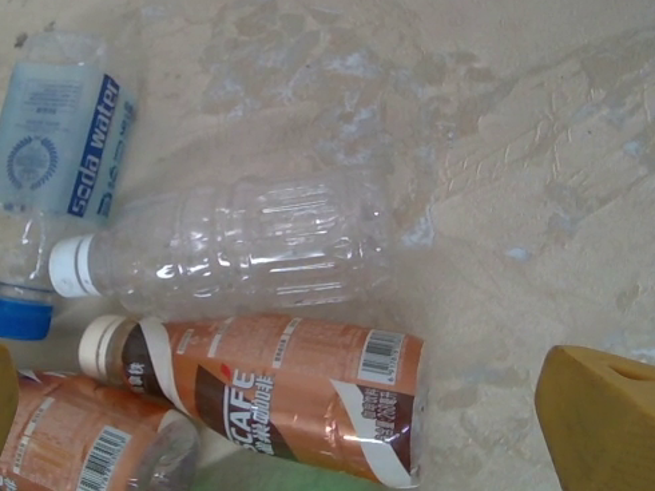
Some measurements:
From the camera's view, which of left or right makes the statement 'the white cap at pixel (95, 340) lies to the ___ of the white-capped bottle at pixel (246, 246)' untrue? right
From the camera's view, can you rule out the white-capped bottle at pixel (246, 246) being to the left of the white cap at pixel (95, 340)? yes
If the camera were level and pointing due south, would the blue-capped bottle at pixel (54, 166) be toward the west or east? east
